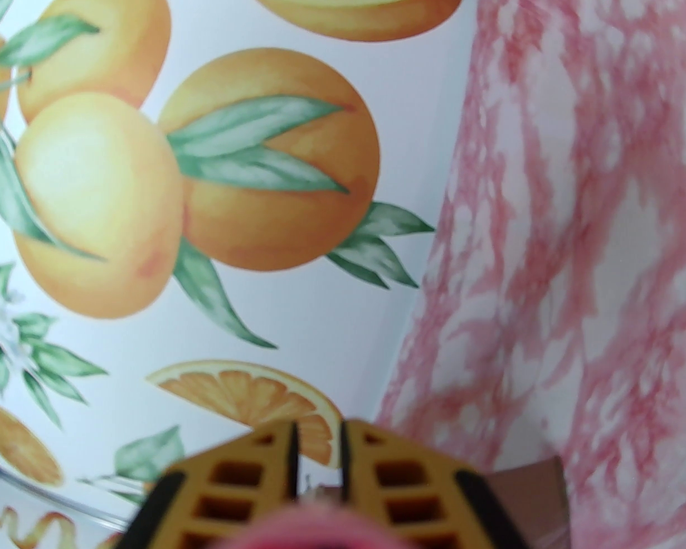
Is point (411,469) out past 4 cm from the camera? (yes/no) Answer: Yes
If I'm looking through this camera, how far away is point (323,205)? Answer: 43.6 cm
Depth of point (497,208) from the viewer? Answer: 31.7 cm
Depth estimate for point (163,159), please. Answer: 38.2 cm
